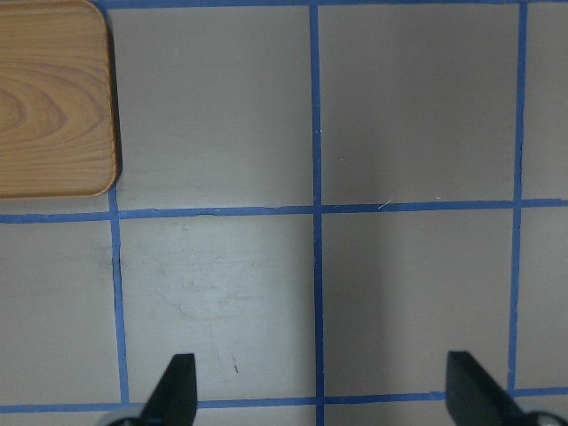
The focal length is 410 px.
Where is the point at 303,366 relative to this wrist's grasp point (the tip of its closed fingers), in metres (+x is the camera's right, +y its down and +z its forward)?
(0.007, 0.133, 0.347)

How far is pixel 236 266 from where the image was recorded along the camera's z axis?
494mm

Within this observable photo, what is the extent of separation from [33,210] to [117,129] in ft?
0.459

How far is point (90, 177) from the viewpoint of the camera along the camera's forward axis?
47.9cm

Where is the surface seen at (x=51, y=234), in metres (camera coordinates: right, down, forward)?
(-0.281, 0.027, 0.487)

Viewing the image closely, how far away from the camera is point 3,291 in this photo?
49.2cm

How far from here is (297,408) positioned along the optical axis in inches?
20.14

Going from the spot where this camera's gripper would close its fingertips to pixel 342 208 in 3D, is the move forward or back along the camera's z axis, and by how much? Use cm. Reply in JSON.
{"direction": "forward", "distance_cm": 33.0}

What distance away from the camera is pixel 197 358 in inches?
19.83

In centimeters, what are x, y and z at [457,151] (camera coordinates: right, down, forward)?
(20.1, -7.2, 48.7)

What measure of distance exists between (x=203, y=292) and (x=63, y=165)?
22.1 centimetres

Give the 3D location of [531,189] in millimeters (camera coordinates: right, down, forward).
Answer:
(292, -27, 492)

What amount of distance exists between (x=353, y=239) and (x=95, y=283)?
315 mm

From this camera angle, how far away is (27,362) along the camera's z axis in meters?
0.500

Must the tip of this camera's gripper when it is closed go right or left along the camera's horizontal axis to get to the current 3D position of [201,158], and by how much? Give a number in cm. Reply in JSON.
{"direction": "left", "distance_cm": 11.4}

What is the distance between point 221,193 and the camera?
1.596ft

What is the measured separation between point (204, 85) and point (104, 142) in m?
0.134

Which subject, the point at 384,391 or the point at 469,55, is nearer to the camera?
the point at 469,55

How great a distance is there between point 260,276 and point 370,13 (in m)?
0.332

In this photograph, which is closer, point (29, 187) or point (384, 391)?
point (29, 187)

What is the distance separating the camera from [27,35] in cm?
46.4

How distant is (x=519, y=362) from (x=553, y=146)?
0.881 feet

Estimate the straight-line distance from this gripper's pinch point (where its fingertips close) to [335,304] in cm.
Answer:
34.8

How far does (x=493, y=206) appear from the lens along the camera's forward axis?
0.493 m
